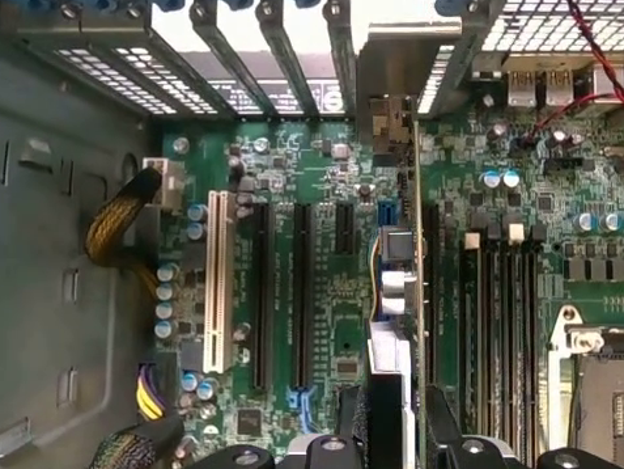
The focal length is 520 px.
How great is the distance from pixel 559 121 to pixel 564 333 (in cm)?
10.4

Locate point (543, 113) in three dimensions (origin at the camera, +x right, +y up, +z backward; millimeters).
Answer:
(115, 60, -245)

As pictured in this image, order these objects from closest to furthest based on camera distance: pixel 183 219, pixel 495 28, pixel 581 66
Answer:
pixel 495 28 < pixel 581 66 < pixel 183 219

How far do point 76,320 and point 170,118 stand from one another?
0.356 feet

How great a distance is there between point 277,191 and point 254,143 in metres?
0.028

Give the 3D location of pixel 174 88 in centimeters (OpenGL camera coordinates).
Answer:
(-5.8, 6.2, -21.9)

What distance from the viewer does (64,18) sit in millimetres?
159

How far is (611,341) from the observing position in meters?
0.238

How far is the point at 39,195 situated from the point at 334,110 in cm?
13.5

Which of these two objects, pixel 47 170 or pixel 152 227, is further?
pixel 152 227

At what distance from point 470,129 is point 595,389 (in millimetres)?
139

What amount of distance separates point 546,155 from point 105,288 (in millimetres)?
217

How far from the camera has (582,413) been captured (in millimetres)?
239

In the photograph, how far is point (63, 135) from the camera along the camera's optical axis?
201 millimetres

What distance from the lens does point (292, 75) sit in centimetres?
19.7

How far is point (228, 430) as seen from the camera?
260 millimetres

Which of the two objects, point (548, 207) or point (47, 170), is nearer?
point (47, 170)

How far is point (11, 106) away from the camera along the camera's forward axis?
173mm

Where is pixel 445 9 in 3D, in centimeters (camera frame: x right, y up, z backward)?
(3.9, 6.6, -14.5)

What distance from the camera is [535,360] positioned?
239 millimetres

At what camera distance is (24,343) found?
0.606 feet

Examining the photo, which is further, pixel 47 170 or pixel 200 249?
pixel 200 249

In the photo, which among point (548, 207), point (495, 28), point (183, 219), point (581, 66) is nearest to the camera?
point (495, 28)
